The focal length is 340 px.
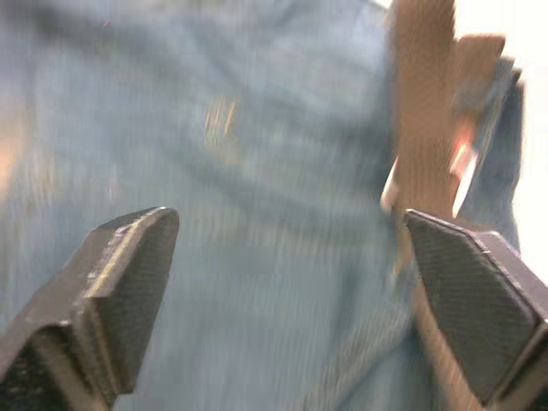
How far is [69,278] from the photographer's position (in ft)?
0.202

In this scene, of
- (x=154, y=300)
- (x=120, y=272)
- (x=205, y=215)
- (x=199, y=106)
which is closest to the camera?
(x=120, y=272)

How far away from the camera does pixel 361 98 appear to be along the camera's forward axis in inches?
10.01

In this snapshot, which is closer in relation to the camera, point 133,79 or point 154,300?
point 154,300

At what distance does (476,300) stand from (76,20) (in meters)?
0.285

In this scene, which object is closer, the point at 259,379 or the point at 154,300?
the point at 154,300

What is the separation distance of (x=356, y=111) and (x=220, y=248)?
5.64 inches

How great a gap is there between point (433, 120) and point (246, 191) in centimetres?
10.8

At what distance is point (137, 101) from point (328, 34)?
0.178 meters

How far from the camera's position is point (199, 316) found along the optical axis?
15.8 cm

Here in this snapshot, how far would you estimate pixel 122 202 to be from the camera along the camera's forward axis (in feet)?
0.602

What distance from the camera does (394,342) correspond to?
0.152 metres

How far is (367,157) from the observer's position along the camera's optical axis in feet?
0.722

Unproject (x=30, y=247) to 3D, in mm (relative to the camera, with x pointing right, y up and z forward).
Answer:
(-118, -22, 164)

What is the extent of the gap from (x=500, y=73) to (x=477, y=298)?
0.744ft

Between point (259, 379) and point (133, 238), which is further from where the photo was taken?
point (259, 379)

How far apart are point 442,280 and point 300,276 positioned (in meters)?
0.095

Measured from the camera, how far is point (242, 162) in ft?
0.676

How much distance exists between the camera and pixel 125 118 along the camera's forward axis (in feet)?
0.703

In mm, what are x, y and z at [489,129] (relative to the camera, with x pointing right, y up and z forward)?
(140, 48, 215)

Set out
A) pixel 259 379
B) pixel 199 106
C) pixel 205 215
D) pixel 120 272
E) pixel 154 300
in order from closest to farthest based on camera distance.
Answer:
1. pixel 120 272
2. pixel 154 300
3. pixel 259 379
4. pixel 205 215
5. pixel 199 106

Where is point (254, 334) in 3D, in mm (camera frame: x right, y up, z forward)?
(-8, -61, 156)

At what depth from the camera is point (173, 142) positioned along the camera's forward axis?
209 mm
